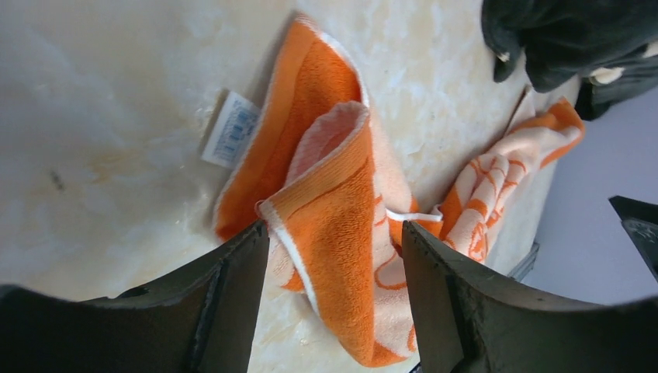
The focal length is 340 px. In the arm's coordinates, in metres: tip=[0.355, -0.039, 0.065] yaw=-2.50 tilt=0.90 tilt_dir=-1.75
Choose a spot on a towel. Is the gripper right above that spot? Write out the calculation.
Towel: pixel (318, 182)
Going straight down, the gripper lands at: (312, 219)
Offset right in the picture ~ 0.000 m
Offset up in the picture ~ 0.020 m
Picture right, in the arm's axes = (cos(yaw), sin(yaw)) = (cos(-2.50), sin(-2.50)) = (-0.801, -0.598)
Picture up, in the arm's axes = (-sin(yaw), cos(yaw)) = (0.598, -0.801)
Move = offset right * picture right + offset up * picture up = 0.000 * (-0.801, -0.598) + 0.020 * (0.598, -0.801) = (0.012, -0.016) m
Target = tip + move = (0.355, -0.039) + (0.012, -0.016) = (0.367, -0.055) m
Length of the move = sqrt(0.012**2 + (-0.016)**2) = 0.02000 m
Lined up (within 0.02 m)? 0.02000 >= 0.02, so no
